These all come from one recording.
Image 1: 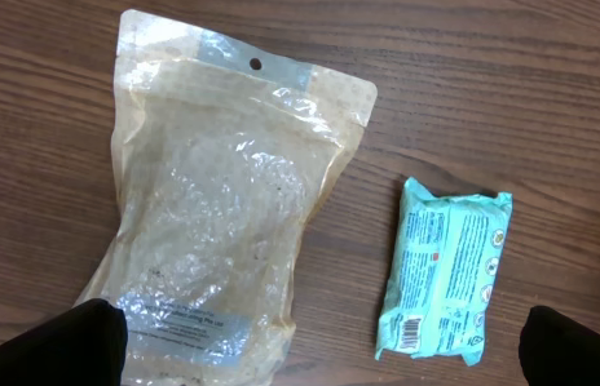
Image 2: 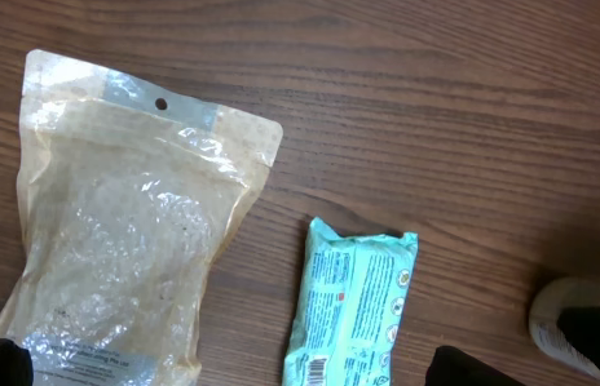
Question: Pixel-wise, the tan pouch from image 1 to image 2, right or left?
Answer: Left

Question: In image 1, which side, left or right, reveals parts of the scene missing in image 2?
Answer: Left

